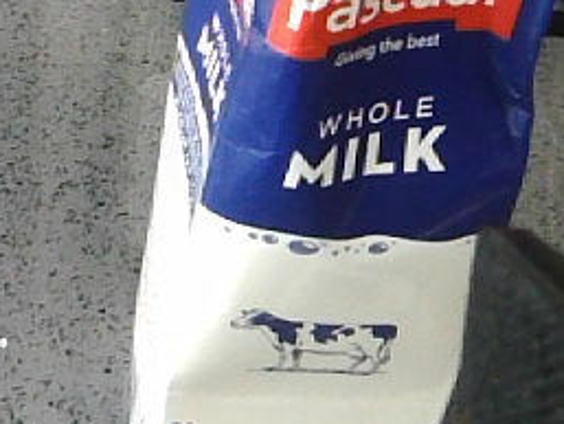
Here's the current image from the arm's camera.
The milk located at x=345, y=106 is how far from the camera?
[a] 5.4 in
[b] 8.2 in
-> b
The spot at x=442, y=403 is how far from the camera?
[a] 49.0 in
[b] 11.1 in
[c] 23.3 in
[d] 103.1 in
-> b
The spot at x=1, y=302 is how far from the camera?
[a] 23.0 in
[b] 13.6 in
-> b
The spot at x=288, y=262 is how far from the camera?
[a] 4.7 in
[b] 9.2 in
-> b
The spot at x=196, y=130 is how far from the camera?
[a] 9.9 in
[b] 5.3 in
-> a
The spot at x=244, y=36 is how far from the camera?
[a] 8.1 in
[b] 16.4 in
-> a
Do you think the spot at x=27, y=335 or the spot at x=44, y=82 is closer to the camera?
[a] the spot at x=27, y=335
[b] the spot at x=44, y=82
-> a
